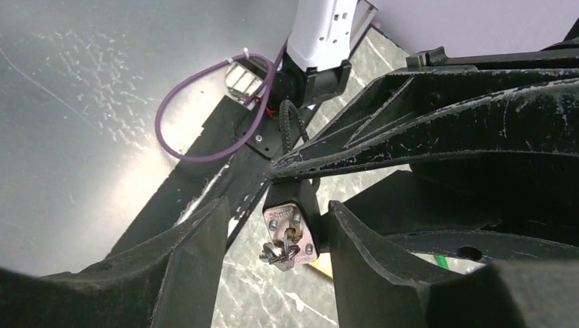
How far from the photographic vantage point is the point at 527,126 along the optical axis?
99 mm

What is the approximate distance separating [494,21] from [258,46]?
1.317 ft

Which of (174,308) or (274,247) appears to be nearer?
(174,308)

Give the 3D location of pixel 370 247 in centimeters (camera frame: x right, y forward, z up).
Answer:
(2.2, 9.0, -2.2)

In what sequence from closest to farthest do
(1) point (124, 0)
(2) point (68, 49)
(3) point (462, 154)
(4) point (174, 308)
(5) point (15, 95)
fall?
(4) point (174, 308) < (3) point (462, 154) < (5) point (15, 95) < (2) point (68, 49) < (1) point (124, 0)

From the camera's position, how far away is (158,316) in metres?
0.071

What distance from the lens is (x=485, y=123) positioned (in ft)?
0.351

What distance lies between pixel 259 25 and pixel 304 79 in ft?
0.753

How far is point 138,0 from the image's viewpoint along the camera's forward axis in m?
0.521

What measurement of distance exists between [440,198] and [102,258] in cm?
41.6

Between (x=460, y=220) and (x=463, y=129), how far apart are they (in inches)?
1.61

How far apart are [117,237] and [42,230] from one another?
8.5 centimetres

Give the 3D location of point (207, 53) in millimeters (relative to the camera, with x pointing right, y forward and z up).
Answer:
(-130, 532, 176)

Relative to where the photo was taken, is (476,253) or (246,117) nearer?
(476,253)

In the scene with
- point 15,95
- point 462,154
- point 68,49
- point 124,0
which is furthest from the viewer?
point 124,0

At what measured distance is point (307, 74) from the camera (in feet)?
1.303

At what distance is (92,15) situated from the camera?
0.494 m

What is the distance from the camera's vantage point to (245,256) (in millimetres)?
469

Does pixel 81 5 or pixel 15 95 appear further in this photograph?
pixel 81 5

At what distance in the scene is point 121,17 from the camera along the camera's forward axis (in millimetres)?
506

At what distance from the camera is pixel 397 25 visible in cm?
66.4

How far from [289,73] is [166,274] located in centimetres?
37.5

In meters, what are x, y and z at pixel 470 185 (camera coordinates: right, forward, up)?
(0.078, 0.143, -0.009)
